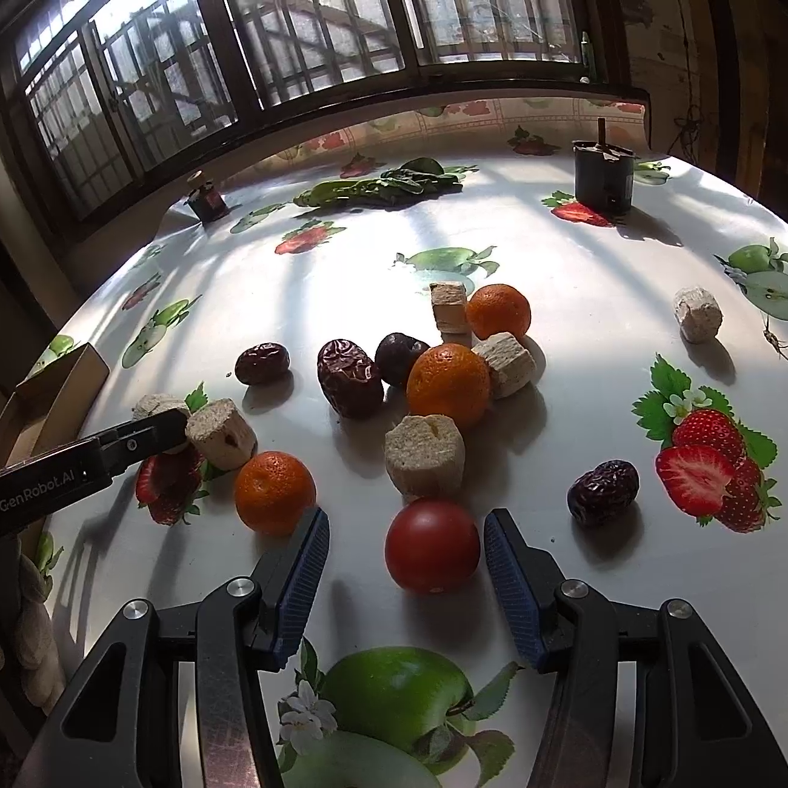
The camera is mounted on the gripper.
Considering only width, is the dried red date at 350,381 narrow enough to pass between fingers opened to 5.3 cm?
Yes
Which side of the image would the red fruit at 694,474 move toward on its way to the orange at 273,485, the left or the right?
Left
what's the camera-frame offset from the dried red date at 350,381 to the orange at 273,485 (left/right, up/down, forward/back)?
Left 2.4 cm / down 3.9 cm / back 2.7 cm
